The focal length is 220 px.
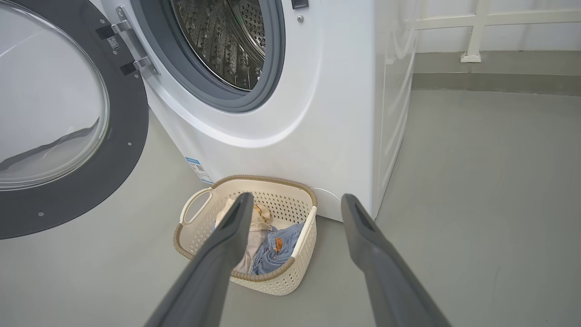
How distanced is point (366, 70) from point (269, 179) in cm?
32.4

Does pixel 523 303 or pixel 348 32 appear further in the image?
pixel 523 303

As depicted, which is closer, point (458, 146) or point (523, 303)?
point (523, 303)

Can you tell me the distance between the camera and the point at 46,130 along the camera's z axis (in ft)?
1.333

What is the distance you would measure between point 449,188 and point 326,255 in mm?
343

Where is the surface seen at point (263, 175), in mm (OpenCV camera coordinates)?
(-62, 29, 543)

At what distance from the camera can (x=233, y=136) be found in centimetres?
51.6

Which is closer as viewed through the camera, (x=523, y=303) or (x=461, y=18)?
(x=523, y=303)

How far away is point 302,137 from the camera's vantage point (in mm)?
394

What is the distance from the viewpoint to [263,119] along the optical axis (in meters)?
0.435

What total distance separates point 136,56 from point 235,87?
21.1 cm

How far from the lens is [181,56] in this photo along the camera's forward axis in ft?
1.559

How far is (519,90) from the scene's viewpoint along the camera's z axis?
73.6 centimetres

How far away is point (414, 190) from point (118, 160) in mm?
698

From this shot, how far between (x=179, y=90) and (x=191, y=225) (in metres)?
0.303

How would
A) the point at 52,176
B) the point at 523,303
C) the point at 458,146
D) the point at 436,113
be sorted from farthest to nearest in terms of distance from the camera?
1. the point at 436,113
2. the point at 458,146
3. the point at 52,176
4. the point at 523,303

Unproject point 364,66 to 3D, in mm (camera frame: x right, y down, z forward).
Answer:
(90, -117, 266)

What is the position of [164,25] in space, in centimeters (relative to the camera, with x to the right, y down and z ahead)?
(-25.0, -27.7, 43.6)

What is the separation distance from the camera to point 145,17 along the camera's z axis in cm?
40.7

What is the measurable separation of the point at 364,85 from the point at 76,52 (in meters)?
0.504

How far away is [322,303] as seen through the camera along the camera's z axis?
16.35 inches

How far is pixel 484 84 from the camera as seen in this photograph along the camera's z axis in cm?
77.6

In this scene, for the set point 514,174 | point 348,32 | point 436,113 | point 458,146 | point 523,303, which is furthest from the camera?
point 436,113
